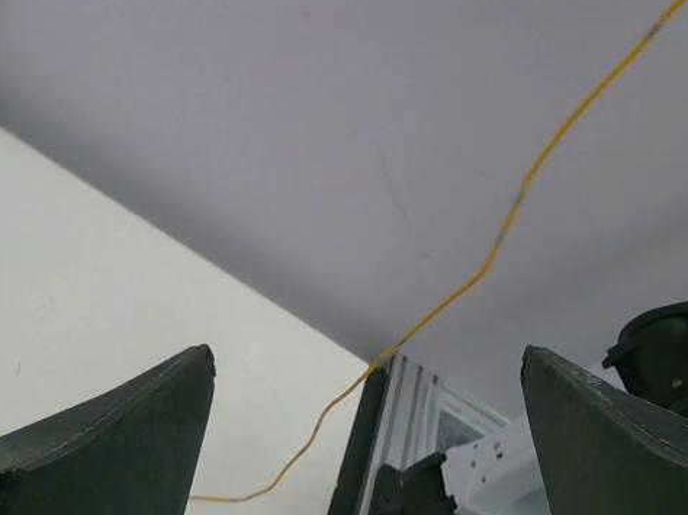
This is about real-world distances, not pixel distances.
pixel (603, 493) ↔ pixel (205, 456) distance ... 55.0 cm
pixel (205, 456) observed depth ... 58.4 cm
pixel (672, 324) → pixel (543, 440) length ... 36.5 cm
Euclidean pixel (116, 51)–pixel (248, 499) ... 55.6 cm
